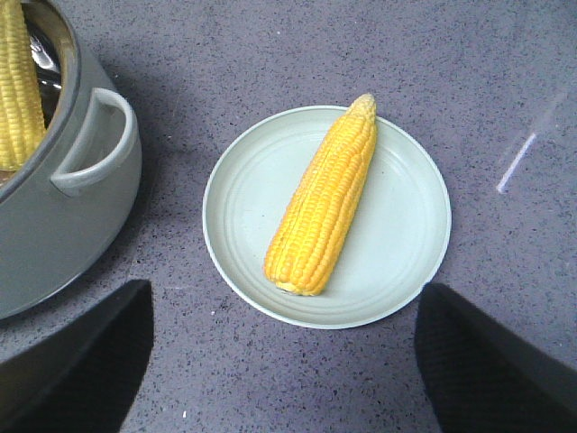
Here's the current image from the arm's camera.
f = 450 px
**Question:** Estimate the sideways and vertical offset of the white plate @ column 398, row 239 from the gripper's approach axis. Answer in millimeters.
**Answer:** right 91 mm, then down 88 mm

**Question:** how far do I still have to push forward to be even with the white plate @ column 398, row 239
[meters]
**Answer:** ~0.226 m

